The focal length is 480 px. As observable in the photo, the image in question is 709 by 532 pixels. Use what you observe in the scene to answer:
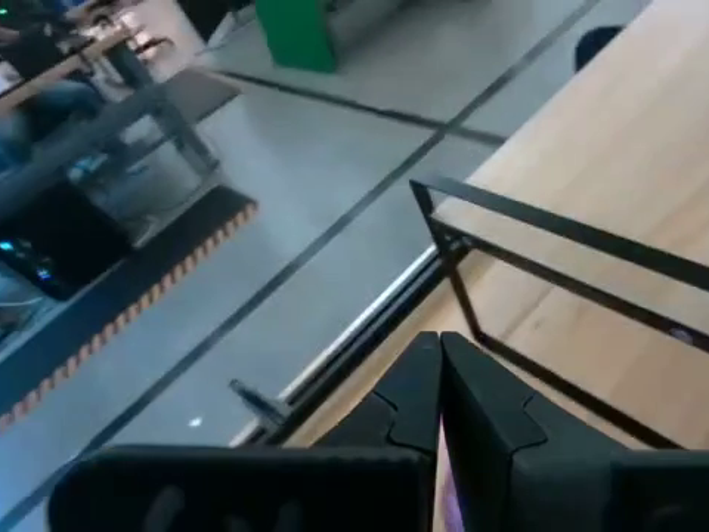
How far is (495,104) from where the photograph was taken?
220.2 cm

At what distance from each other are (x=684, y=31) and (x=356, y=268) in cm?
152.5

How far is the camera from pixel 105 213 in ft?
9.163

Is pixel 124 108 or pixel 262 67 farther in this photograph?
pixel 262 67

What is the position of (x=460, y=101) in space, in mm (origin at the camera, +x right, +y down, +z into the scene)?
(531, -822, 2351)

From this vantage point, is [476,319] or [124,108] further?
[124,108]

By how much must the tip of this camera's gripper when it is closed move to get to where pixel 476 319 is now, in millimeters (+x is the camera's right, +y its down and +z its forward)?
(82, 25, 285)

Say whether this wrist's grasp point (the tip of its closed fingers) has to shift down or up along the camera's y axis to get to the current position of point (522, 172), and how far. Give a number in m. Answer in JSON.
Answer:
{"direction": "up", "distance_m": 0.081}

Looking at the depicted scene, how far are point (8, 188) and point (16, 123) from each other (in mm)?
728

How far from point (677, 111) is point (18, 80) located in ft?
9.337

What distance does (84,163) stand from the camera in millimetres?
2832

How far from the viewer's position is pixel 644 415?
0.307m

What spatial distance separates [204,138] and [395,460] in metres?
3.539

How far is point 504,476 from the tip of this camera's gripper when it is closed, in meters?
0.047

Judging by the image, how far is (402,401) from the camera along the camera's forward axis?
0.070 metres

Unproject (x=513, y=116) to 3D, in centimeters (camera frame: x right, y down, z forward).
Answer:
(71.2, -67.0, 208.1)

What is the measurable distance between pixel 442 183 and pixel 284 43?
3.536 meters

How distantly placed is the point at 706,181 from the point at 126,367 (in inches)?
83.69

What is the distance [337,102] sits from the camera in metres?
2.890

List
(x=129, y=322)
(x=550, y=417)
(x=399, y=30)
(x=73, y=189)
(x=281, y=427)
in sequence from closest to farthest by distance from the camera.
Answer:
(x=550, y=417) < (x=281, y=427) < (x=129, y=322) < (x=73, y=189) < (x=399, y=30)

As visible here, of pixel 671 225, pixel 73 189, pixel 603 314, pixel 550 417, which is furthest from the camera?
pixel 73 189

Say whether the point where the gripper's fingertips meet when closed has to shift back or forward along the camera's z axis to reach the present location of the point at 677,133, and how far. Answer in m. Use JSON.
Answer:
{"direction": "forward", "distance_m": 0.162}

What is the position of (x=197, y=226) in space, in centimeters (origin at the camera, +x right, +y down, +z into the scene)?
(-79.5, -20.0, 253.1)

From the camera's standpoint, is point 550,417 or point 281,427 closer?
point 550,417

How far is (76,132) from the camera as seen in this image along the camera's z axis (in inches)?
102.02

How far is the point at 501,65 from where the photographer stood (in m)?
2.425

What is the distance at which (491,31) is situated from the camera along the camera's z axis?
2.734m
